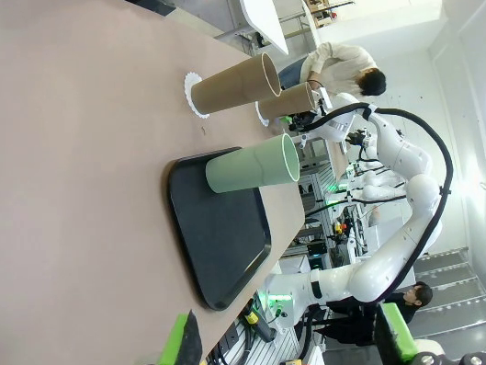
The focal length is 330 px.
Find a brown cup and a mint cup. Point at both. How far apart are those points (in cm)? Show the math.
Brown cup: pixel (250, 81), depth ≈ 55.9 cm
Mint cup: pixel (270, 163), depth ≈ 54.8 cm
Gap across the image ≈ 14.9 cm
Depth gap = 55.9 − 54.8 = 1.1 cm
Total distance = √(gap across the image² + depth gap²) = √(14.9² + 1.1²) = 14.9 cm
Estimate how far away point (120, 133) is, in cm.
41.4
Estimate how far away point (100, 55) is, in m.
0.390
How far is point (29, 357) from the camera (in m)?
0.221
